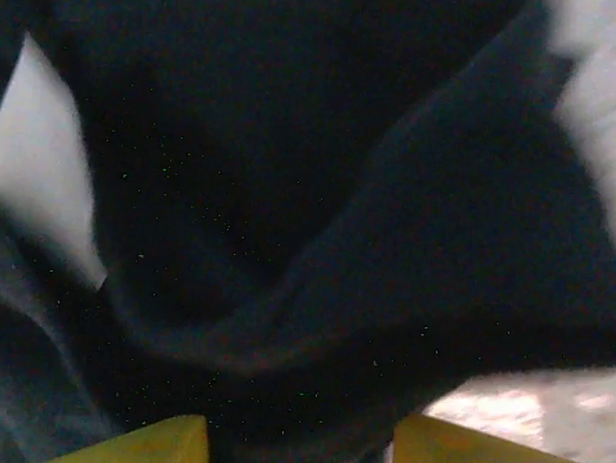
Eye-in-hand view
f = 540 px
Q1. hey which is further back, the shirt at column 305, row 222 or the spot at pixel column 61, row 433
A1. spot at pixel column 61, row 433

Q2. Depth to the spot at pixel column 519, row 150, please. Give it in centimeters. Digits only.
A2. 10.4

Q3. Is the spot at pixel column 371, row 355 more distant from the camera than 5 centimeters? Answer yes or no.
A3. Yes

